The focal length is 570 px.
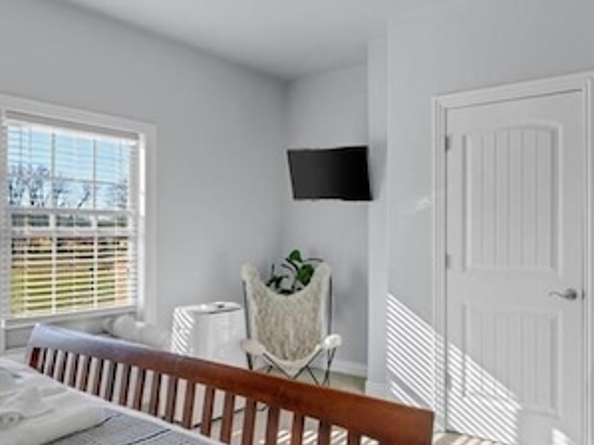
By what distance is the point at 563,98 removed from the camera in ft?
9.63

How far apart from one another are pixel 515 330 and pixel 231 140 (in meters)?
2.79

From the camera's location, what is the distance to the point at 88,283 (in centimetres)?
398

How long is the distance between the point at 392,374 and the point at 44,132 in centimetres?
271

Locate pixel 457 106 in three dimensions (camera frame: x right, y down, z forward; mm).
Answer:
(989, -705, 3392)

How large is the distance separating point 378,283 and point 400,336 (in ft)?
2.27

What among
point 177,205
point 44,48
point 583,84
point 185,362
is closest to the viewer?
point 185,362

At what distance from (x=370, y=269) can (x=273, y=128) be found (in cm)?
164

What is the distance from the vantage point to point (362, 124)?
15.9 feet

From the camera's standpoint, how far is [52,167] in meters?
3.84

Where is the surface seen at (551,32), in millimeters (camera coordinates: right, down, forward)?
(1407, -1044, 3015)

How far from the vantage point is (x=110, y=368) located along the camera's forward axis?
86.3 inches

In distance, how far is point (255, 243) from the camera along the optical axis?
5.05 m

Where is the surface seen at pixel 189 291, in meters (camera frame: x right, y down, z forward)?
(-0.79, 0.53, 4.49)

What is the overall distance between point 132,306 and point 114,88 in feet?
4.91

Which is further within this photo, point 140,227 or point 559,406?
point 140,227

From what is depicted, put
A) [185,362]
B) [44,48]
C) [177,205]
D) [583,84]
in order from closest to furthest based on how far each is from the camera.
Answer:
[185,362] → [583,84] → [44,48] → [177,205]

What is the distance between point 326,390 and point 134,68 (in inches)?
130

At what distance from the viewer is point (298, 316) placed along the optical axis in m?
4.42

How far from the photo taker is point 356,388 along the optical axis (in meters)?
4.53

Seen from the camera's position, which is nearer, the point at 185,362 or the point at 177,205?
the point at 185,362

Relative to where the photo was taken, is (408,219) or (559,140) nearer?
(559,140)

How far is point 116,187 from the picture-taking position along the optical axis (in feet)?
13.6
